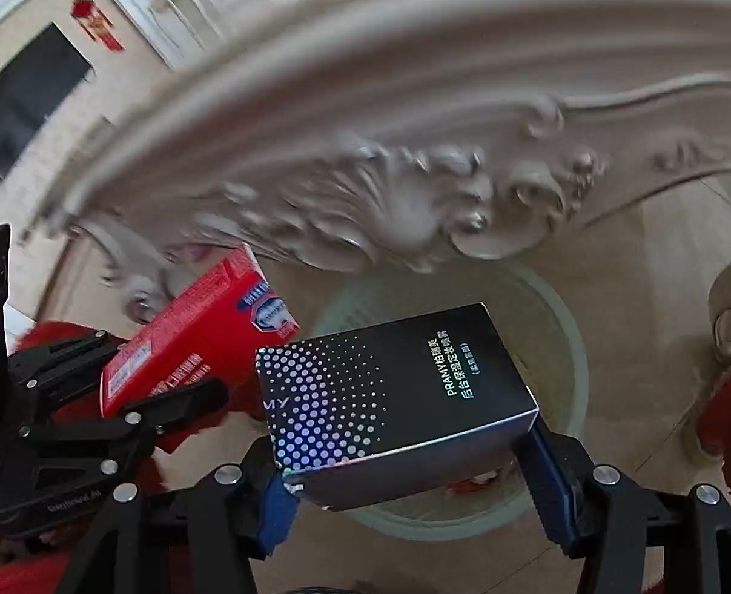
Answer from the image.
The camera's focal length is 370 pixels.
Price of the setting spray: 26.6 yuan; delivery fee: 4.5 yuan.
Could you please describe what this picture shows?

Black grippers hold a black box and a red box near a pale, ornately carved piece of furniture, with a round bin or basket on the tiled floor below.

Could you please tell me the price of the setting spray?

The setting spray costs 26.6 yuan.

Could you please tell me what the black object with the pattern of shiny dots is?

It is a product box with PRAMY printed on it.

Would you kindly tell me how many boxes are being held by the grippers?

Two boxes are being held.

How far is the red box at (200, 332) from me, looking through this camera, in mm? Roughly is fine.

about 145 mm

